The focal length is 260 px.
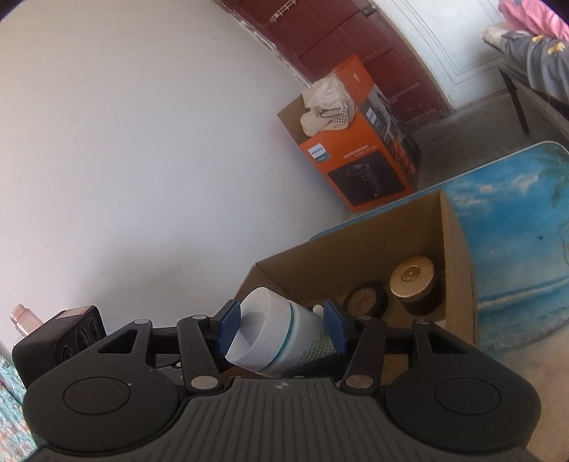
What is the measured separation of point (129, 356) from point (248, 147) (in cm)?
128.8

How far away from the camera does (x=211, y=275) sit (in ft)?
3.188

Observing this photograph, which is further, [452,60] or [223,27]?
[223,27]

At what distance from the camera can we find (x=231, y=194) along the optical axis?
1.112 m

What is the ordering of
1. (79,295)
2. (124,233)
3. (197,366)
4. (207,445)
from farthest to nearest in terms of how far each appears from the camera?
(124,233) > (79,295) > (197,366) > (207,445)

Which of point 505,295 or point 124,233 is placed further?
point 124,233

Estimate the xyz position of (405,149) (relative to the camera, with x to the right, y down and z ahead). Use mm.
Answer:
(650, -495, 1246)

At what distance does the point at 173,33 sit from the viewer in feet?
3.531

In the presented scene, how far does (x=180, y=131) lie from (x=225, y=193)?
0.346 metres

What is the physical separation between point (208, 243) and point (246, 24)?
1720 mm

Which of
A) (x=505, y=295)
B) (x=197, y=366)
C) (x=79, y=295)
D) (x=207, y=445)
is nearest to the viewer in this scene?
(x=207, y=445)

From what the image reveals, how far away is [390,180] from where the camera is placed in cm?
122.4

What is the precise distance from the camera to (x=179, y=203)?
3.112 ft

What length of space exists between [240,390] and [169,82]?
1.350 metres

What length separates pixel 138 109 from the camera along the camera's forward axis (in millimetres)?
894

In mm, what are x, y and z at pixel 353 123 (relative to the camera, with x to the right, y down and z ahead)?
(317, -532, 1083)

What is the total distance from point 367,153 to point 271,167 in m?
0.482

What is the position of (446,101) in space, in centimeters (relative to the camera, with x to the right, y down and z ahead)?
(112.5, -96.9, 138.1)

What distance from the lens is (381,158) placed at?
115.6 centimetres

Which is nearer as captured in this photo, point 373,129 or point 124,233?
point 124,233

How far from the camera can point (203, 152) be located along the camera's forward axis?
106.5cm

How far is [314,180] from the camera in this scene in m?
1.502

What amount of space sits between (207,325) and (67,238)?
34.05 inches
